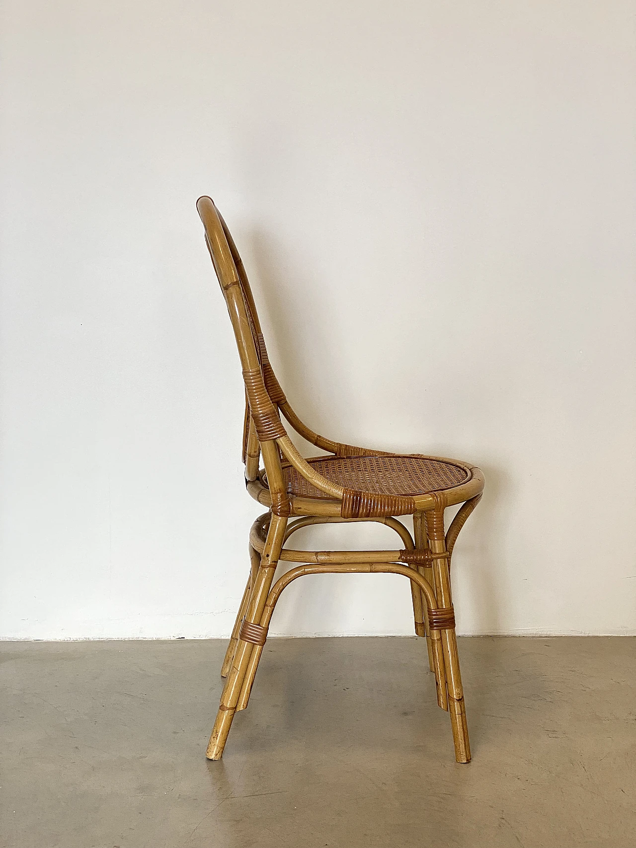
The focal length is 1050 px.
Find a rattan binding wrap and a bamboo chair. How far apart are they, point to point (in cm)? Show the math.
Rattan binding wrap: at (375, 504), depth ~ 169.4 cm
Bamboo chair: at (332, 502), depth ~ 171.8 cm
Gap across the image ~ 6.8 cm
Depth gap = 171.8 - 169.4 = 2.4 cm
Straight-line distance = sqrt(gap across the image**2 + depth gap**2) = sqrt(6.8**2 + 2.4**2) = 7.2 cm
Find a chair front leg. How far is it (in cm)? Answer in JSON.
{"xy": [448, 633], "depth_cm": 175.4}
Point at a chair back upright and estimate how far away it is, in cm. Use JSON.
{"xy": [250, 359], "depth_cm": 170.4}
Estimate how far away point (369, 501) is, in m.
1.694
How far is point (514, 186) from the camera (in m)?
2.191
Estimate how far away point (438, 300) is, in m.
2.213
